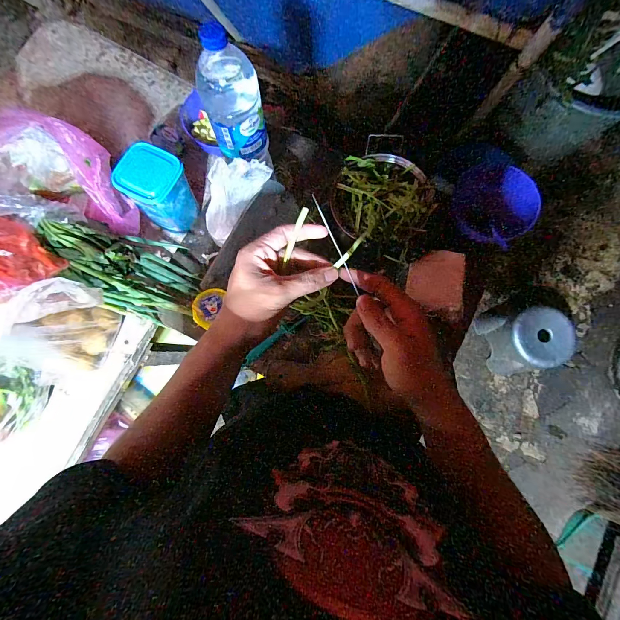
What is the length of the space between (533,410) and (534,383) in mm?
114

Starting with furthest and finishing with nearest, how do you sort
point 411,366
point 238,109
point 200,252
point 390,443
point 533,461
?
point 533,461 → point 200,252 → point 411,366 → point 390,443 → point 238,109

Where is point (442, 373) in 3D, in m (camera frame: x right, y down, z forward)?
(0.242, 0.115, 0.579)

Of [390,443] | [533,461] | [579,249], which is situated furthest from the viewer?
[579,249]

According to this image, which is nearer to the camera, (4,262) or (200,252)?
(4,262)

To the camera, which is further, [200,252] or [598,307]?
[598,307]

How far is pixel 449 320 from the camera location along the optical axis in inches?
23.55

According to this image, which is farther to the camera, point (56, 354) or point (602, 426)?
point (602, 426)

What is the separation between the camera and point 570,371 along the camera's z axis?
1.350 m

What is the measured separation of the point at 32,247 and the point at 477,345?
1.471 meters

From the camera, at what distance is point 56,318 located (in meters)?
0.540

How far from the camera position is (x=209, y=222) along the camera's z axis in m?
0.565

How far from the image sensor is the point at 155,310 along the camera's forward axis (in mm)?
622

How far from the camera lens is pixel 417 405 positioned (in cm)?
58.0

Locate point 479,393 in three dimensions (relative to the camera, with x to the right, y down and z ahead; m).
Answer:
(0.719, 0.353, 1.351)

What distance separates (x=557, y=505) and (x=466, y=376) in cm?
57.9

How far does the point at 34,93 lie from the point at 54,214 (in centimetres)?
35.9

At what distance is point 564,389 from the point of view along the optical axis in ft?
4.408

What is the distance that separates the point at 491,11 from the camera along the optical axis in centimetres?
71.8

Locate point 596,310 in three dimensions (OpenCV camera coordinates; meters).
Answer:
(1.300, 0.004, 1.443)

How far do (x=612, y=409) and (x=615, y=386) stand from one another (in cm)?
9.4

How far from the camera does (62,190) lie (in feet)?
1.950

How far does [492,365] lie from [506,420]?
0.237m
